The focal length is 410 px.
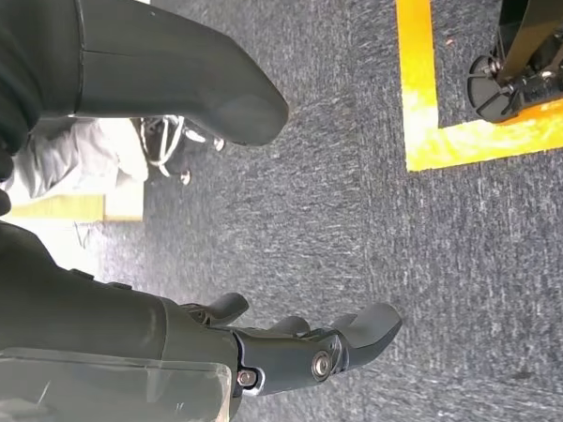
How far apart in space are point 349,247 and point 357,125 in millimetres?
254

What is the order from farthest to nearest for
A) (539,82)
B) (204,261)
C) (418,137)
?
(204,261) → (418,137) → (539,82)

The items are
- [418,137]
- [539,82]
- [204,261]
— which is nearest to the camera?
[539,82]

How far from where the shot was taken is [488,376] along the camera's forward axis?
623mm

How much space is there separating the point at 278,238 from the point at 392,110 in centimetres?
42.7

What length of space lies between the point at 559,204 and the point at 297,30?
27.49 inches

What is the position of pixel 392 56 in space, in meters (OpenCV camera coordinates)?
(0.214, -0.296, 0.777)

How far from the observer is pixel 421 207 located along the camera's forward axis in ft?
2.371

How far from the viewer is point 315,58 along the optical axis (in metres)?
0.933

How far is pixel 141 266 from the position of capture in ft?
5.579

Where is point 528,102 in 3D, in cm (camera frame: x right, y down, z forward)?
(35.5, -15.5, 57.2)

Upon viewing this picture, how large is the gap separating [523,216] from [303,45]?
24.76 inches

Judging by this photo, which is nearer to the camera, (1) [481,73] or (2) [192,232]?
(1) [481,73]

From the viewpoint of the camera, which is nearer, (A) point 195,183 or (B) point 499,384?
(B) point 499,384

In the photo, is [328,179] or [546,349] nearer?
[546,349]

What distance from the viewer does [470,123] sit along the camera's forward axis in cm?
65.8

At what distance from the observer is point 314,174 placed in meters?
0.930

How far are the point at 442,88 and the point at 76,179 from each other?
1162 millimetres

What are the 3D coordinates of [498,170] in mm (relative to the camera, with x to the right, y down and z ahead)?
(338, -63, 621)

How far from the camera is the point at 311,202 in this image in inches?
36.97

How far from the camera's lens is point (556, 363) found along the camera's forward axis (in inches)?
21.80

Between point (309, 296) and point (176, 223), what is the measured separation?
69.4 centimetres

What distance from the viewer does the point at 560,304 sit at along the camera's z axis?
552 mm
